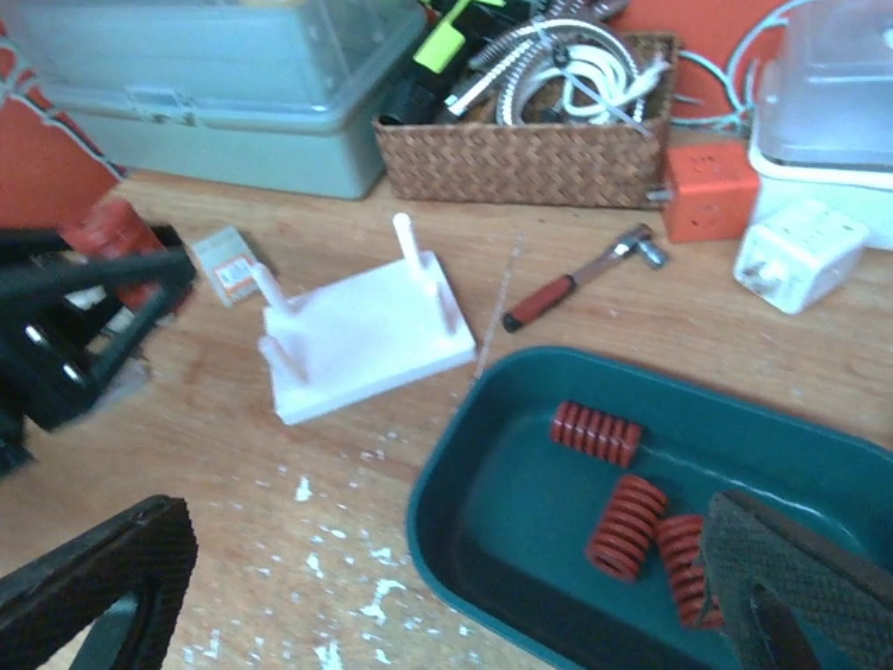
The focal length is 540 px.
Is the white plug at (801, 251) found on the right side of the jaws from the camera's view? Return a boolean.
true
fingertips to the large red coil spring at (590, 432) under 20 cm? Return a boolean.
false
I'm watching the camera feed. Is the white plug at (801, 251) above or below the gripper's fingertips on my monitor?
above
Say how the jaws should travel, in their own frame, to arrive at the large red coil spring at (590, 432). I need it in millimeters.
right: 88; down: 135; forward: 205
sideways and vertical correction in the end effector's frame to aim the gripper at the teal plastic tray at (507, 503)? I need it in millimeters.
right: 37; down: 179
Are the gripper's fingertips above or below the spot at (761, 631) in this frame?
above
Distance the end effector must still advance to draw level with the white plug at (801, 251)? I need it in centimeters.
28.2
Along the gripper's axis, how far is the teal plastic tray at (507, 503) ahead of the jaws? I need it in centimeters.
18.8
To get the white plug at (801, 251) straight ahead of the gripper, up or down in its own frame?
down
